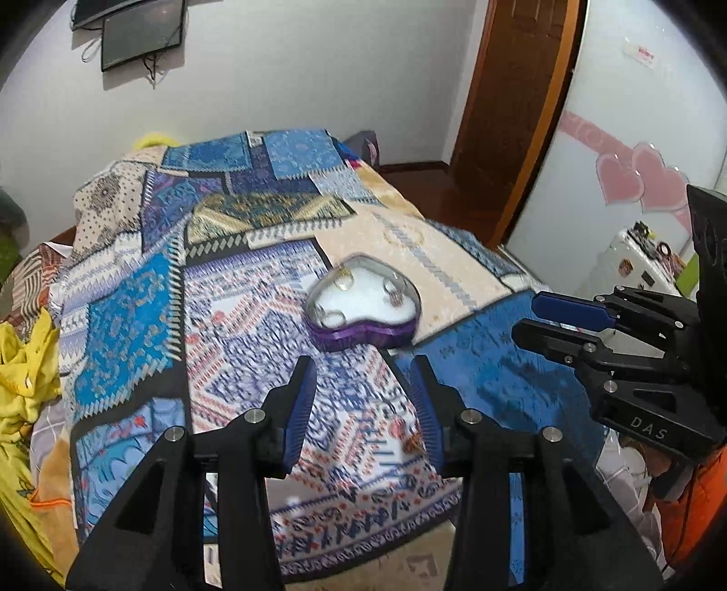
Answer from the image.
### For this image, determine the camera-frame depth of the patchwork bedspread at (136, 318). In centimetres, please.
22.2 cm

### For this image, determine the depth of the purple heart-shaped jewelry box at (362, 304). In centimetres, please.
25.3 cm

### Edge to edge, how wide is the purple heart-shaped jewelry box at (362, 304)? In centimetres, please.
10.1 cm

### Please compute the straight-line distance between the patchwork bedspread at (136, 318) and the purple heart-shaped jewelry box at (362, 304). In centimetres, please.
24.1 cm

